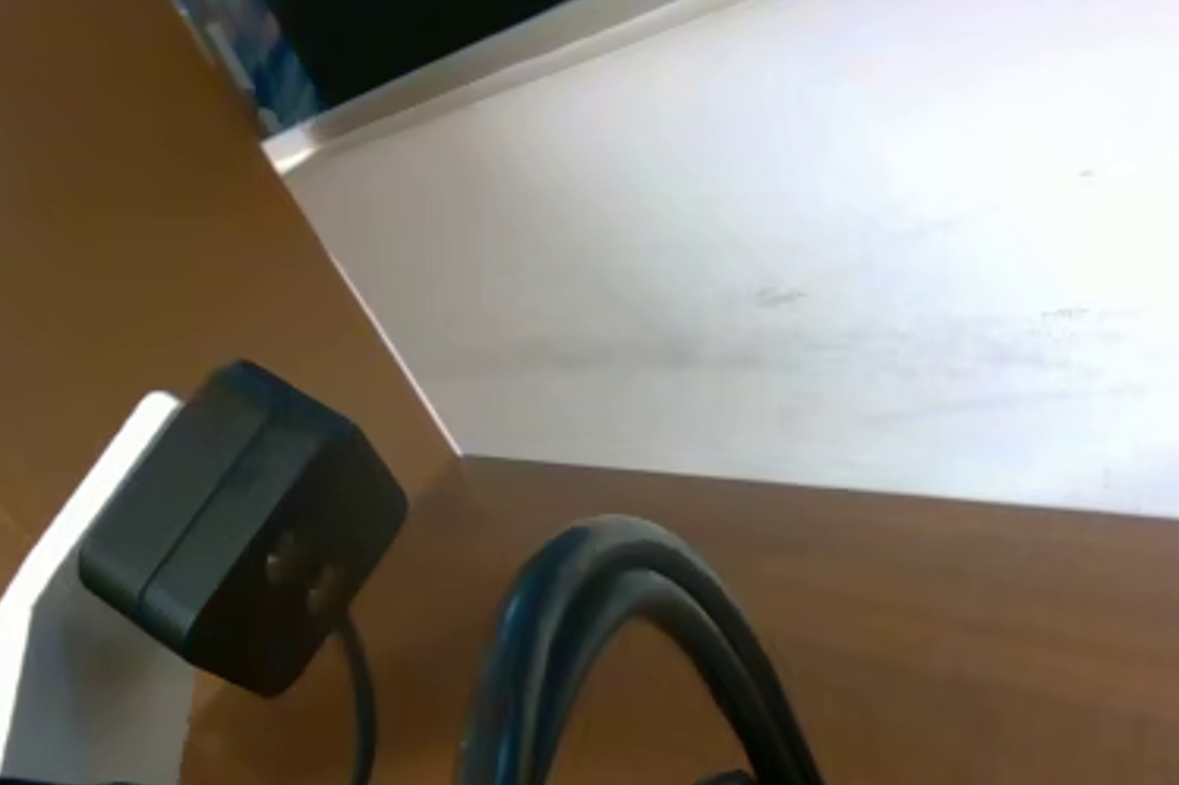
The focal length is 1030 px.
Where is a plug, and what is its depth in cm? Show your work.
Position in the image: (238, 537)
Edge pixels: (164, 644), (333, 413)
Apparent span = √((333 - 164)² + (644 - 413)²) = 286 px
Real span ≈ 4.2 cm
Distance = focal length · real span / apparent span = 1030 · 4.2 / 286 = 15.1 cm
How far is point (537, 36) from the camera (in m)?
0.715
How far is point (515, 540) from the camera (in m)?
0.980
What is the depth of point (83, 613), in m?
0.168
